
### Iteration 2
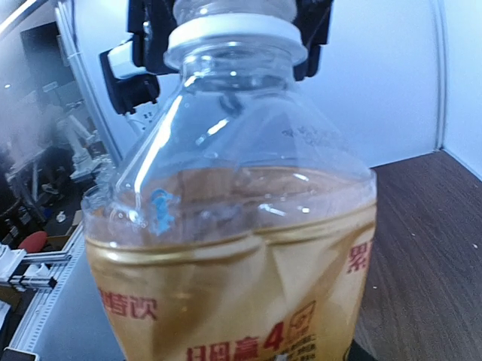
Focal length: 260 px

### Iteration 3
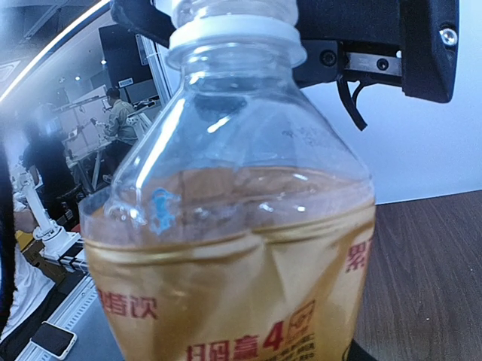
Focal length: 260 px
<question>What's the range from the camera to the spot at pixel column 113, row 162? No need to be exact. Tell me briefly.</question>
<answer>Somewhere near 135 inches.</answer>
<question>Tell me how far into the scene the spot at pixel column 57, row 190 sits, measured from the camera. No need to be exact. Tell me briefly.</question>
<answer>Estimated at 96 inches.</answer>
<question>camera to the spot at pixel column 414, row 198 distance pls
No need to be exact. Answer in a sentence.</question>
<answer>The spot at pixel column 414, row 198 sits about 25 inches away.</answer>
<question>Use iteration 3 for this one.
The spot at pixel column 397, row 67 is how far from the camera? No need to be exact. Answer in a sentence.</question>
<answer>It's roughly 4 inches from the lens.</answer>
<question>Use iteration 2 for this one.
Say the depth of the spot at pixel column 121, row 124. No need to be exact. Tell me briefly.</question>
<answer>Somewhere near 26 inches.</answer>
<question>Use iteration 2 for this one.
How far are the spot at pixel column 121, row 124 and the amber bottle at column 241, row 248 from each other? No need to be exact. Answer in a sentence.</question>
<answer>It's about 28 inches.</answer>
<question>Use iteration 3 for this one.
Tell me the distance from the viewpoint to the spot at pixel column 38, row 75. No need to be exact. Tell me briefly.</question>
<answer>Close to 108 inches.</answer>
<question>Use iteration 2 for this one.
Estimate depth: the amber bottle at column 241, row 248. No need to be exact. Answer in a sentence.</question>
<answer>I'd estimate 2 inches.</answer>
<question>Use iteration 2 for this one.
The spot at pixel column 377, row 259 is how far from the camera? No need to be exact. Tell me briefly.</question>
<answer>Roughly 16 inches from the viewpoint.</answer>
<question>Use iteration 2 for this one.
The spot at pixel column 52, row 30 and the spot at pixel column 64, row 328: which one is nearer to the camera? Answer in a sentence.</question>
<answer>The nearer one is the spot at pixel column 64, row 328.</answer>
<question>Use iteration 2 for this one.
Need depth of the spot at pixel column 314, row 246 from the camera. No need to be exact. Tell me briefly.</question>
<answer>Maybe 2 inches.</answer>
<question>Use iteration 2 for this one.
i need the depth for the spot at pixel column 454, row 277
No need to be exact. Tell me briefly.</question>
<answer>Depth: 13 inches.</answer>
